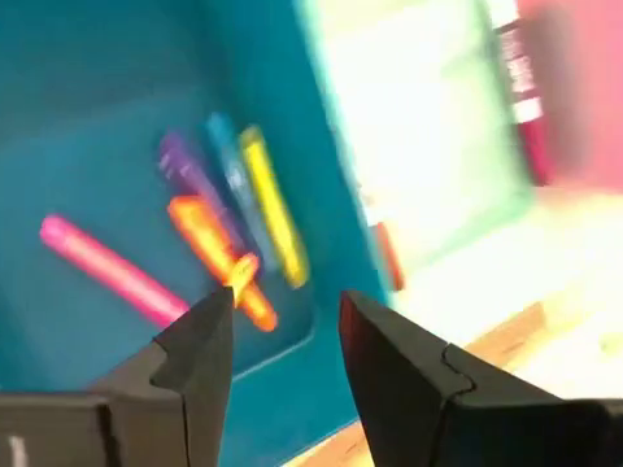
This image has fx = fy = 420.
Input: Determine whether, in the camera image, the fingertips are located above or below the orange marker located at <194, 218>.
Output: Below
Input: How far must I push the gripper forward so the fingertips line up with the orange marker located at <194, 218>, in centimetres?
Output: Around 10.0 cm
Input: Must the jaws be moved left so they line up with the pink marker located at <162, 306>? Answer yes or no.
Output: Yes
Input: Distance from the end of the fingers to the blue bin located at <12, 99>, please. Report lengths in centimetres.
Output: Around 16.0 cm
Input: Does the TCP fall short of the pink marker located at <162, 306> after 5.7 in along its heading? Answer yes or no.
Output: No
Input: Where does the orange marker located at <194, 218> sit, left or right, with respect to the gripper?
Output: Left
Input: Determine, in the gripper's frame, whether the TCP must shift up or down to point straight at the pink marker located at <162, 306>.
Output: Down
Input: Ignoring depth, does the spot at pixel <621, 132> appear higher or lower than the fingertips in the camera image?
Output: Higher
